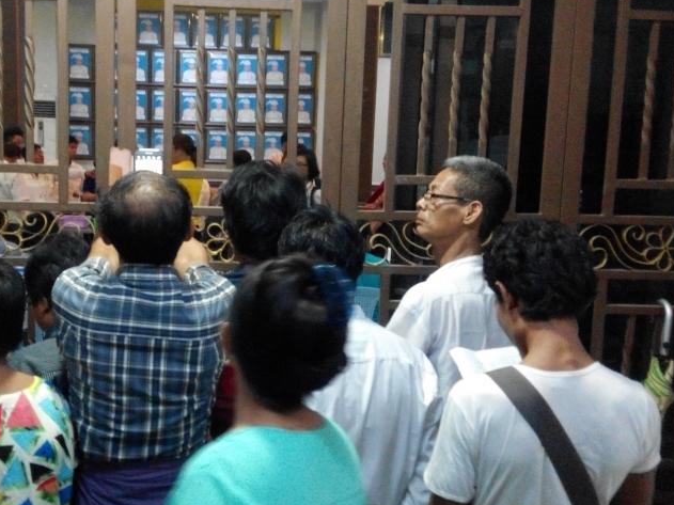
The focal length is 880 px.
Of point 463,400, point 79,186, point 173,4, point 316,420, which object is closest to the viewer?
point 316,420

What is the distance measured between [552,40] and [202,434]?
1683mm

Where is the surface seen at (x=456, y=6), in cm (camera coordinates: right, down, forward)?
(35, -72, 265)

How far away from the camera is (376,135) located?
22.6 ft

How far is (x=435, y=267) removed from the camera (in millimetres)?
2738

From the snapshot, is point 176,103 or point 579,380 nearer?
point 579,380

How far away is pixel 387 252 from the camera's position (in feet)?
9.07

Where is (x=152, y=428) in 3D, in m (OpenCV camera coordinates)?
(-0.36, 0.35, 1.71)

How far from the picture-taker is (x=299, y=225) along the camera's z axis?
1.87 metres

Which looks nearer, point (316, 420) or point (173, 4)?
point (316, 420)

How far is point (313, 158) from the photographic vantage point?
4423mm

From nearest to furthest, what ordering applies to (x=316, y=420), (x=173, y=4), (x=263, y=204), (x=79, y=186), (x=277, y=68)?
1. (x=316, y=420)
2. (x=263, y=204)
3. (x=173, y=4)
4. (x=79, y=186)
5. (x=277, y=68)

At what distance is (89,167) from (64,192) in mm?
3663

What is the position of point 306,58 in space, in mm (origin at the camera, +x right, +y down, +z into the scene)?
(-245, -1519, 6920)

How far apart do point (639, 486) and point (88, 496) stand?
1068mm

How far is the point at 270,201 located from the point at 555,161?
1165 mm

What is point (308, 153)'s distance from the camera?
485cm

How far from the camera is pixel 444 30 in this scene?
9.99ft

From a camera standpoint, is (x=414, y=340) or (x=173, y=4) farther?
(x=173, y=4)

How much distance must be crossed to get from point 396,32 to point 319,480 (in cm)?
185

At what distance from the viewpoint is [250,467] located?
1036mm

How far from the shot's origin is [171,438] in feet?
5.71

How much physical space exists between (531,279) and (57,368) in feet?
3.32
